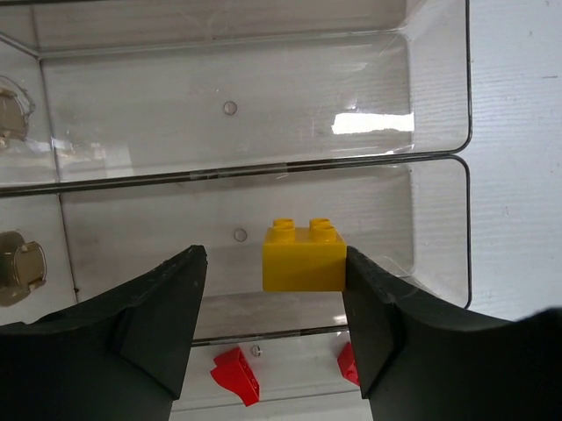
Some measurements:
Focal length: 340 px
Operator: If someone said the small red lego brick near <233, 374> is nearer the camera than the yellow brick near <303, 259>, would they be wrong or right?
Robot: wrong
Operator: First claim: the small red lego brick near <233, 374> is nearer the camera than the yellow brick near <303, 259>. Second claim: the yellow brick near <303, 259> is nearer the camera than the small red lego brick near <233, 374>. Which is false, the second claim or the first claim?
Robot: the first claim
